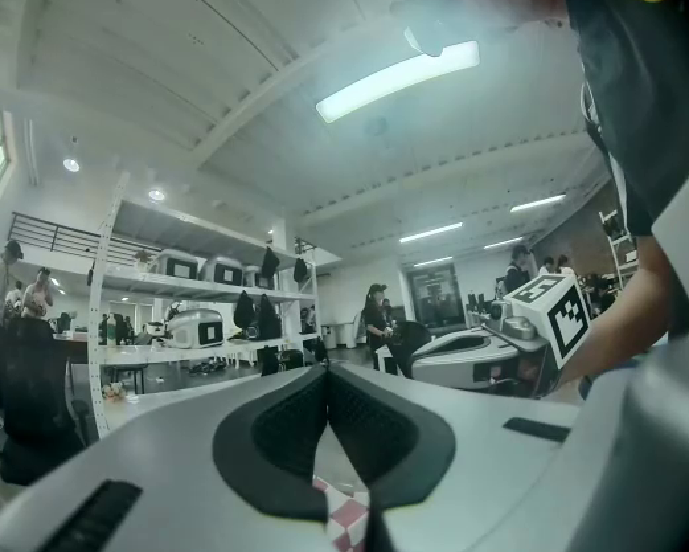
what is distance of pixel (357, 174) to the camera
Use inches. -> Around 94.9 inches.
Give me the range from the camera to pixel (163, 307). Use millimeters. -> Somewhere near 4974 millimeters.
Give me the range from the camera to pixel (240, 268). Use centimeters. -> Roughly 144.6 centimeters.
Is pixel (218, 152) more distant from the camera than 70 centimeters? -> Yes
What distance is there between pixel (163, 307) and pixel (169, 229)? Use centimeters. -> roughly 624.2 centimeters
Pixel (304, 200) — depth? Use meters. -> It's 2.822 meters away.
